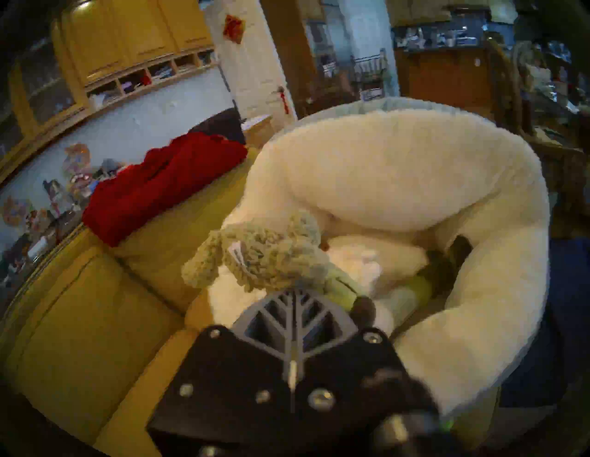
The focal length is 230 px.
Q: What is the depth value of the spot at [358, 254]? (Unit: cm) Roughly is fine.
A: 29
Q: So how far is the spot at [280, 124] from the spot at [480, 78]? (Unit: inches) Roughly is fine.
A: 117
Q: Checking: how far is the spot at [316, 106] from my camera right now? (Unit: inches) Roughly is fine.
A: 120
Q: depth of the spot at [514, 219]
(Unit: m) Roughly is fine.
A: 0.23
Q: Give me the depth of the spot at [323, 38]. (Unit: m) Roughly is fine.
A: 3.04
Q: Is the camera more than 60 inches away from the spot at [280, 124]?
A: yes
